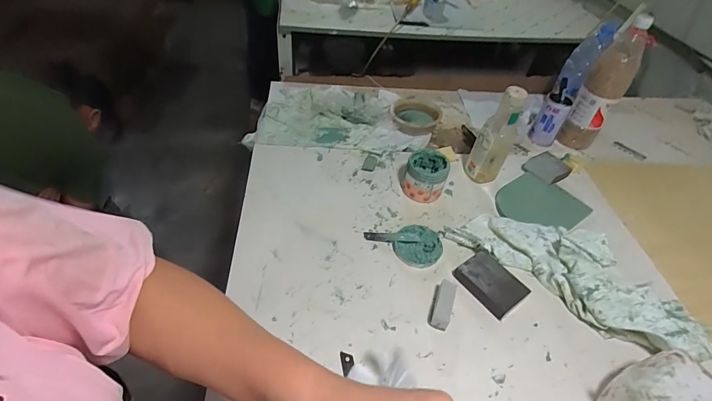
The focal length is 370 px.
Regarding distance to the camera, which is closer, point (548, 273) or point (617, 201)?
point (548, 273)

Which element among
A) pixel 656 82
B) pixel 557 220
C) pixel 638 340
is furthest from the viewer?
pixel 656 82

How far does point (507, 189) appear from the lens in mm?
780

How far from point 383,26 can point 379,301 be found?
0.992 meters

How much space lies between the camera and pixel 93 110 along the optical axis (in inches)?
47.18

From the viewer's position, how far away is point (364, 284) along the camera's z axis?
1.928 ft

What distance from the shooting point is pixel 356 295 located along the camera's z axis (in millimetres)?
578

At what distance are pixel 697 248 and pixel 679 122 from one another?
534mm

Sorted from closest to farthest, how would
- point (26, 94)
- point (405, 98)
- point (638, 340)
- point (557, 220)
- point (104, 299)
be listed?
point (104, 299)
point (638, 340)
point (557, 220)
point (405, 98)
point (26, 94)

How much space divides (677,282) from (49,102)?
169.7 cm

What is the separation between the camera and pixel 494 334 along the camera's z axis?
554mm

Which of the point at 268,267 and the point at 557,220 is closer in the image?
the point at 268,267

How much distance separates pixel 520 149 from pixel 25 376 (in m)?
0.952

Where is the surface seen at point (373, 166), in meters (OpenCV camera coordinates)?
(0.038, -0.072, 0.781)

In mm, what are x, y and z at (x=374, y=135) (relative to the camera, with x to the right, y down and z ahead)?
(44, -154, 879)

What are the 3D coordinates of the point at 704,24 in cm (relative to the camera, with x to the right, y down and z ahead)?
(116.9, -58.9, 124.0)

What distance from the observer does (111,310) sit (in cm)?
27.9

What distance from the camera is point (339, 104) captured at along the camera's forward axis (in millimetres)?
853

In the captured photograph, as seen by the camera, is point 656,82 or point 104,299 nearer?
point 104,299

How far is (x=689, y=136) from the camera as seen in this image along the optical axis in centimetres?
102.1

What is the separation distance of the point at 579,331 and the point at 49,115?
153.9cm

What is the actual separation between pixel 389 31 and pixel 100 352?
1240 mm

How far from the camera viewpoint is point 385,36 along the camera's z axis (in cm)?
123.3
